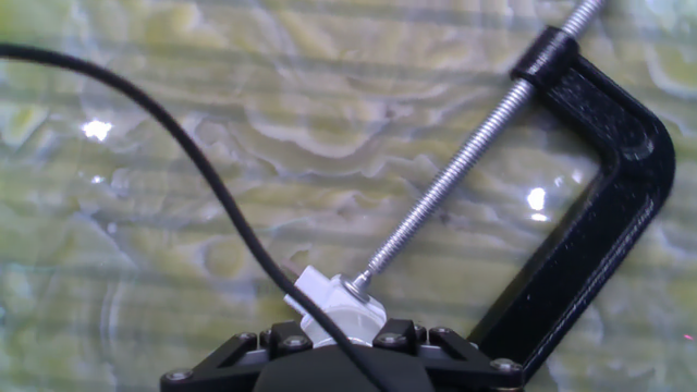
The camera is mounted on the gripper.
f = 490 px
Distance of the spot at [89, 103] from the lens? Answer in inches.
approx. 13.3 inches
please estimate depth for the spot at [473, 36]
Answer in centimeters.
approx. 33.7 centimeters
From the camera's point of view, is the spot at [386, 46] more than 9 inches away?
yes
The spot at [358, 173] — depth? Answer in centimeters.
approx. 33.7 centimeters
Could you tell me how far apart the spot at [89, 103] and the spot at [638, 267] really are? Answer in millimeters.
approx. 390 millimeters
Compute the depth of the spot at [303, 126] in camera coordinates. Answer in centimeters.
approx. 33.8 centimeters
